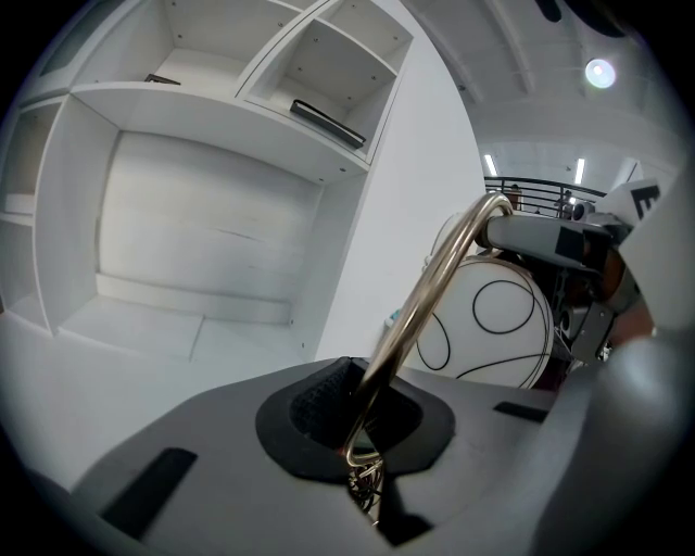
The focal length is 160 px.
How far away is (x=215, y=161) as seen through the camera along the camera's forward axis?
0.315 meters

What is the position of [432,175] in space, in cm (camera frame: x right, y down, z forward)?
(47.0, -57.0, 76.5)

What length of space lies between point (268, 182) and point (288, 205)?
9.0 centimetres

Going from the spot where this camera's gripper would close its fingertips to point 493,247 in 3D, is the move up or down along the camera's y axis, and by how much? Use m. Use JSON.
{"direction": "up", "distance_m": 0.078}

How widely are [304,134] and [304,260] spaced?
36.0 cm

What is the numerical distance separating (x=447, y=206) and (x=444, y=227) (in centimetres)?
14.6

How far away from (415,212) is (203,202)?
86.2 centimetres

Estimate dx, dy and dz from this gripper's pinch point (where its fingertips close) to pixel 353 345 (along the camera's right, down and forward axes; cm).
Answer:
(2.0, 31.0, 72.0)

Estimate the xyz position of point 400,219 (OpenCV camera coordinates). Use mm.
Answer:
(245, -272, 727)

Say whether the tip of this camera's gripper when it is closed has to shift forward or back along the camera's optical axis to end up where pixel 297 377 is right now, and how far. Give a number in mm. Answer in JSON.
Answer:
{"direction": "back", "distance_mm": 35}

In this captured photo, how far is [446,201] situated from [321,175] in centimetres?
89.0

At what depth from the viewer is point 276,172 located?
415mm

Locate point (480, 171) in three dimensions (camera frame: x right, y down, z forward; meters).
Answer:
(1.245, -1.005, 1.127)

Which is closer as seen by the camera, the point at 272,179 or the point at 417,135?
the point at 272,179

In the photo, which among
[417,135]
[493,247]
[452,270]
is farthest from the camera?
[417,135]

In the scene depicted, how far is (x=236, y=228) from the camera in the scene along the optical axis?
406 millimetres

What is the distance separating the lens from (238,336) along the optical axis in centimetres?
40.8

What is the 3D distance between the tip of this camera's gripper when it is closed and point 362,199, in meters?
0.313

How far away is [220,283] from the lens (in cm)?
42.1

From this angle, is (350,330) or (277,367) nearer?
(277,367)

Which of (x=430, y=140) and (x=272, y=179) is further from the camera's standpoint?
(x=430, y=140)

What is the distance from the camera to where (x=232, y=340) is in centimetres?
37.9

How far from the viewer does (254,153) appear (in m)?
0.342

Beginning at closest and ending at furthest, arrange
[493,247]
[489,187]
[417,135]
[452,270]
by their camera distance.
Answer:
[452,270] → [493,247] → [417,135] → [489,187]

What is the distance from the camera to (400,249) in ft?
2.579

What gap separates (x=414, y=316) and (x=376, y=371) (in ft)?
0.112

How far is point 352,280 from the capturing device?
682mm
